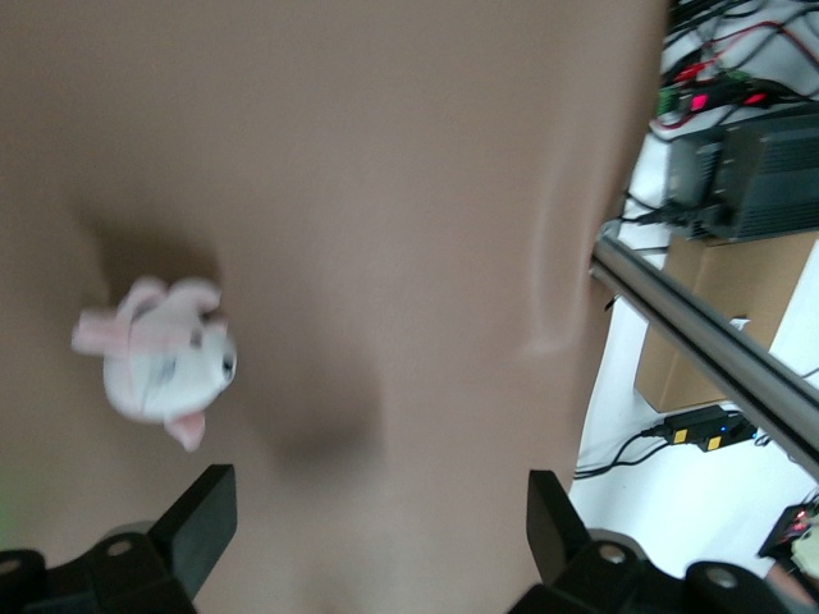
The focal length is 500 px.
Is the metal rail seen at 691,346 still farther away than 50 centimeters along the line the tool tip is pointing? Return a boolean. false
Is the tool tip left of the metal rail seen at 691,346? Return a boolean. true
